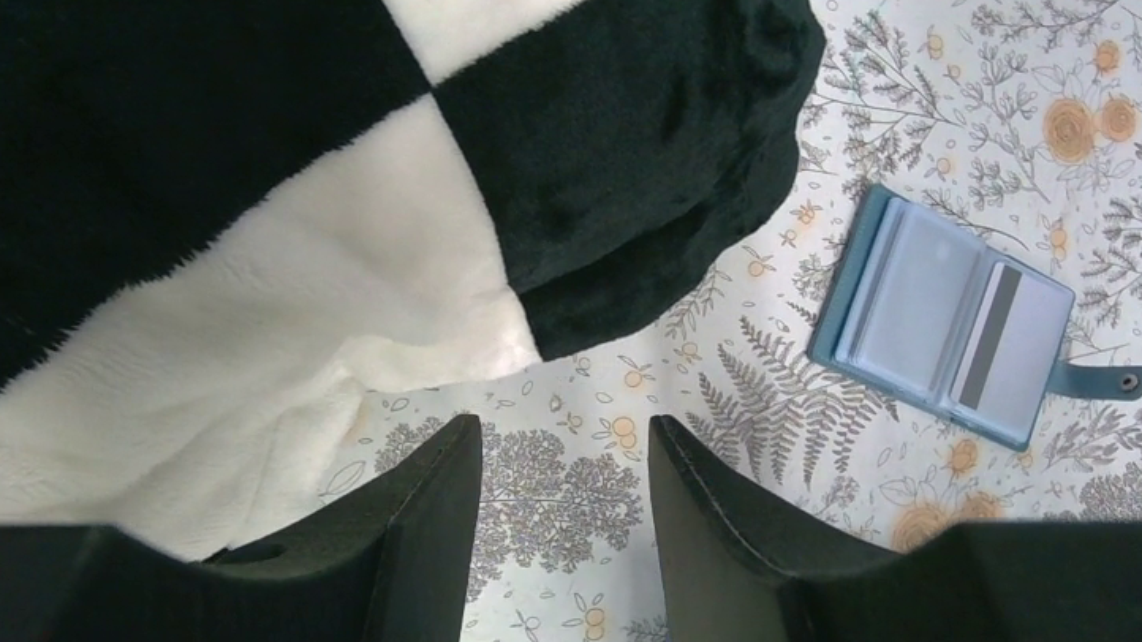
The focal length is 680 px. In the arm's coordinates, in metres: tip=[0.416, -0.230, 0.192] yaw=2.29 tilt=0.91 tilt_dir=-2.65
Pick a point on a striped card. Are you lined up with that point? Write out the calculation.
Striped card: at (1011, 345)
Where the gripper would land, going straight down: (484, 383)
Error right in the image ≈ 0.311 m
Error up in the image ≈ 0.015 m
Image right, in the arm's axes = (cos(yaw), sin(yaw)) = (cos(2.29), sin(2.29)) = (-0.659, 0.752)
Image up, in the arm's axes = (-sin(yaw), cos(yaw)) = (-0.752, -0.659)
Move = error right × image right + error up × image up = 0.311 × (-0.659, 0.752) + 0.015 × (-0.752, -0.659) = (-0.216, 0.224) m
Target = tip + move = (0.416, -0.230) + (-0.216, 0.224) = (0.200, -0.006) m
Distance to move = √((-0.216)² + 0.224²) = 0.311 m
Lined up (within 0.02 m)? 0.311 ≥ 0.02, so no
